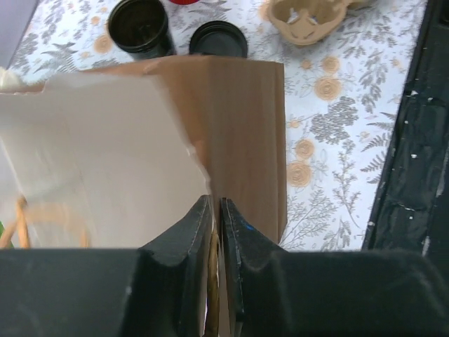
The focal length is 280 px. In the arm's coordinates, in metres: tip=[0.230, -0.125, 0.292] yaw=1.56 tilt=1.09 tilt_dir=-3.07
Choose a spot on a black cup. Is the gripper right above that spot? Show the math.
Black cup: at (137, 22)
Where the gripper would land: (246, 221)
Gap right in the image ≈ -0.162 m
Gap up in the image ≈ 0.307 m
Image right, in the arm's axes = (cos(yaw), sin(yaw)) = (cos(1.56), sin(1.56)) = (0.011, 1.000)
Image up, in the arm's axes = (-sin(yaw), cos(yaw)) = (-1.000, 0.011)
Move = gap right · image right + gap up · image up = -0.162 · (0.011, 1.000) + 0.307 · (-1.000, 0.011) = (-0.309, -0.159) m
Goal = tip + move = (0.230, -0.125) + (-0.309, -0.159) = (-0.079, -0.284) m
Length of the move = √((-0.309)² + (-0.159)²) = 0.348 m
Lined up (within 0.02 m)? 0.348 ≥ 0.02, so no
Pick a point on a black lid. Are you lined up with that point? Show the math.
Black lid: at (217, 38)
Where the gripper would land: (246, 221)
Gap right in the image ≈ -0.038 m
Gap up in the image ≈ 0.286 m
Image right, in the arm's axes = (cos(yaw), sin(yaw)) = (cos(1.56), sin(1.56)) = (0.011, 1.000)
Image up, in the arm's axes = (-sin(yaw), cos(yaw)) = (-1.000, 0.011)
Move = gap right · image right + gap up · image up = -0.038 · (0.011, 1.000) + 0.286 · (-1.000, 0.011) = (-0.286, -0.035) m
Goal = tip + move = (0.230, -0.125) + (-0.286, -0.035) = (-0.056, -0.160) m
Length of the move = √((-0.286)² + (-0.035)²) = 0.288 m
Lined up (within 0.02 m)? 0.288 ≥ 0.02, so no
